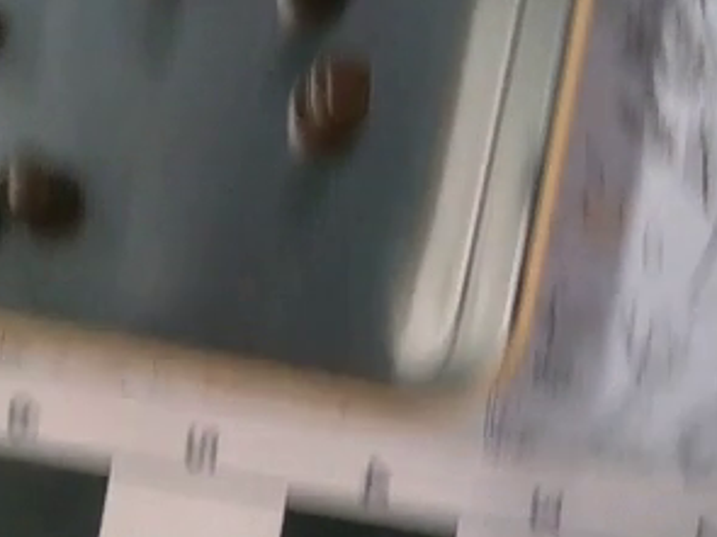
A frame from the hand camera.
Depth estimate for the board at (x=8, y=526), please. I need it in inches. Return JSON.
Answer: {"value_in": 8.1}
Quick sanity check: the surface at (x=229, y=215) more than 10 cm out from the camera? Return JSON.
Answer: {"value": true}
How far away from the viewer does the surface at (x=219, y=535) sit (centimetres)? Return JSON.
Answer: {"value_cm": 21.3}
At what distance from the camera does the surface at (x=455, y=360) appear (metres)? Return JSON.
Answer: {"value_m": 0.220}
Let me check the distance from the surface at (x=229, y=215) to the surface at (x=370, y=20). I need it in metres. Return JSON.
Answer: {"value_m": 0.050}
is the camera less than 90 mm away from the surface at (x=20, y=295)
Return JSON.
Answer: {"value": false}
